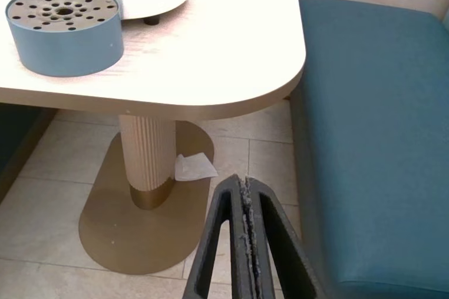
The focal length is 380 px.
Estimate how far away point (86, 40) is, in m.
0.387
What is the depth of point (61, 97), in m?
0.390
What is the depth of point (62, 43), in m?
0.380
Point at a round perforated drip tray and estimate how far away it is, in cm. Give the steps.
Position in the image: (44, 11)
Opposite edges: (7, 12), (117, 12)
Apparent size = 117 − 7 = 110 px
True size ≈ 11.6 cm
Depth = focal length × true size ÷ apparent size = 380 × 11.6 ÷ 110 = 40.1 cm
